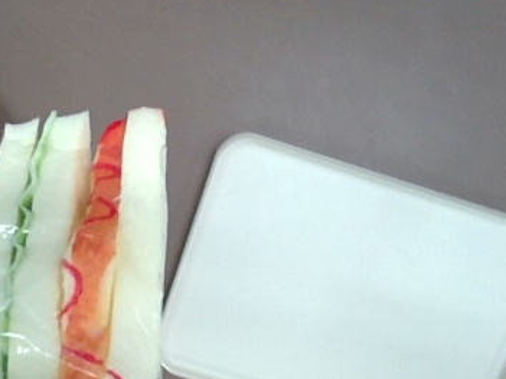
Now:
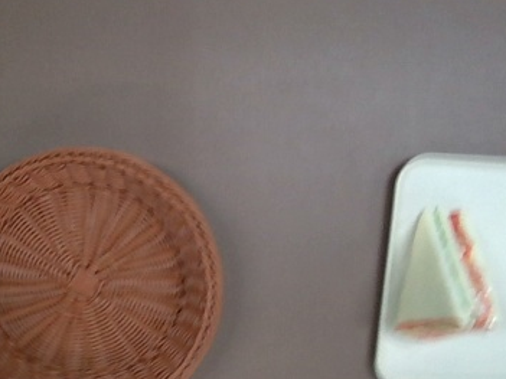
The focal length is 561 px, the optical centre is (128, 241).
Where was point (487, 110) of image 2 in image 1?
[329, 105]
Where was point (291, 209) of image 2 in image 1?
hidden
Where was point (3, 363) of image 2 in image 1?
out of view
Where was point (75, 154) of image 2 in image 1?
out of view
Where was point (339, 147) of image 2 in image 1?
[167, 105]
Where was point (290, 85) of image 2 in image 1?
[130, 25]
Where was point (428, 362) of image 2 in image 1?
[208, 352]
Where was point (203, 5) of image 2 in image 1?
out of view
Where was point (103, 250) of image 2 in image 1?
out of view
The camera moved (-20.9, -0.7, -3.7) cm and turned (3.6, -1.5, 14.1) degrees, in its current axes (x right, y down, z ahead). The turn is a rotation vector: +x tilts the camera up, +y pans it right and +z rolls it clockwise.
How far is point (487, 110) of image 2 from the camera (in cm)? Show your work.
Match in image 1: (329, 105)
Lens distortion: small
With the camera's turn undone = (329, 105) rotated by (-3.6, 1.5, -14.1) degrees = (307, 94)
Shift in x = 307 - 487 = -180 px
Pixels from centre = 307 - 128 = 179 px
Depth = (focal length * move right - pixels from centre * move ahead) / shift = (561 * (-20.9) - 179 * (-3.7)) / (-180) = (-11724.9 - (-662.3)) / (-180) = -11062.6 / (-180) = 61.5 cm
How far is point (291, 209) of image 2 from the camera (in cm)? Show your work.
Match in image 1: hidden, so can't triangulate
Estimated depth ~ 62.7 cm
